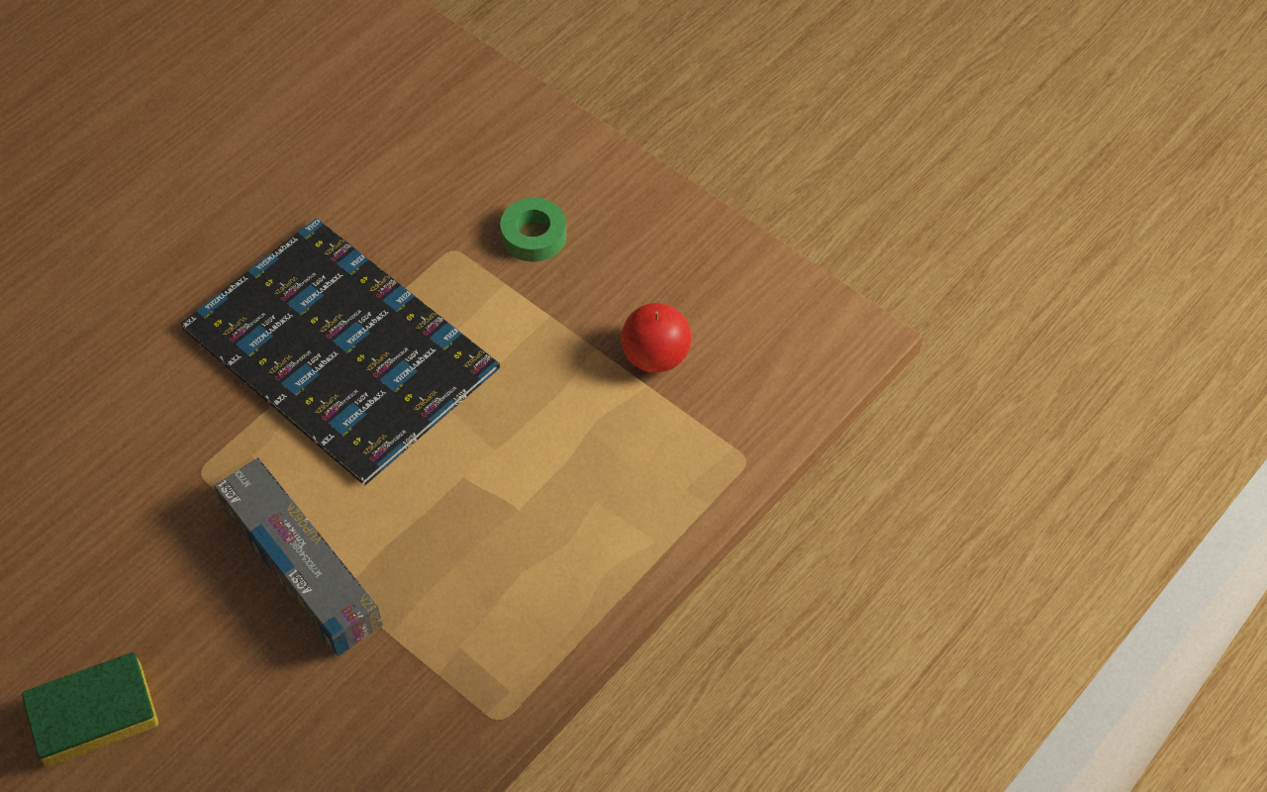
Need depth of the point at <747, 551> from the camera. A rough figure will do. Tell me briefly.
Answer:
Estimated at 2.5 m.
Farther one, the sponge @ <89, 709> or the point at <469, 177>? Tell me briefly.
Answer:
The point at <469, 177> is the more distant one.
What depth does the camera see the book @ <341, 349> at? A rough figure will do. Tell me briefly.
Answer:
1.6 m or so.
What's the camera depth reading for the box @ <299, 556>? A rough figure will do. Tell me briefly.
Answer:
The depth is 1.5 m.
